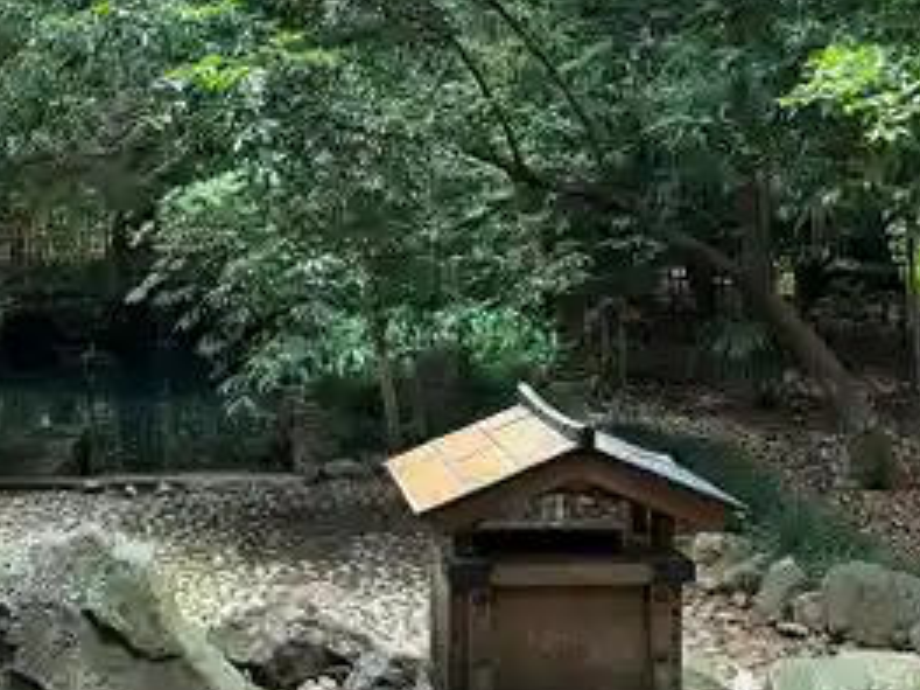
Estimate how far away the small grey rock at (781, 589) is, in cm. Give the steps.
Opposite edges: (798, 563), (760, 618)
Physical size ≈ 35.5 cm
Size in the image = √((798 - 760)² + (618 - 563)²) = 67 px
Focal length ≈ 1250 px
Depth = focal length × physical size / size in the image = 1250 × 35.5 / 67 = 662.3 cm
